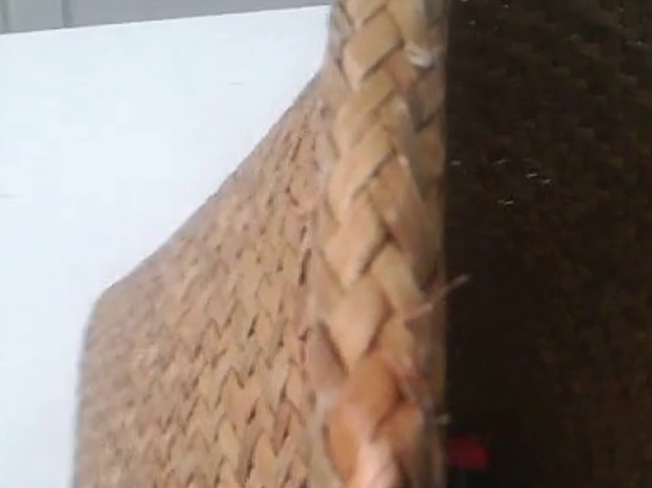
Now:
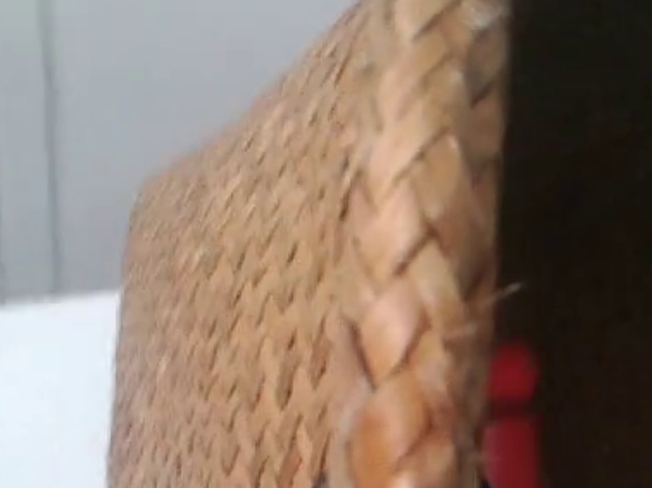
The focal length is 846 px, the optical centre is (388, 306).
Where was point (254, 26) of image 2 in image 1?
out of view
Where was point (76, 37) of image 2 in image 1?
out of view
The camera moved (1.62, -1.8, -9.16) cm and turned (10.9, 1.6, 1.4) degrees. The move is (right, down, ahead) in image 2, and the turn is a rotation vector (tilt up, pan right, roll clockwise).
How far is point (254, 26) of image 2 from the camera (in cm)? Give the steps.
In image 1: out of view, so can't triangulate
Estimated depth ≈ 113.4 cm
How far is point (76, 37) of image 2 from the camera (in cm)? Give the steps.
In image 1: out of view, so can't triangulate
Estimated depth ≈ 102.6 cm
